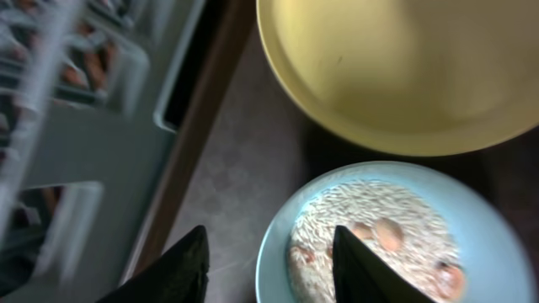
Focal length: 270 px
Q1. Relative to the gripper, how far over to the left or right is the light blue bowl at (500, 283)?
A1. Right by 0.118 m

Q2. how far in front of the tool tip is the light blue bowl, along the approach
A2. 0.026 m

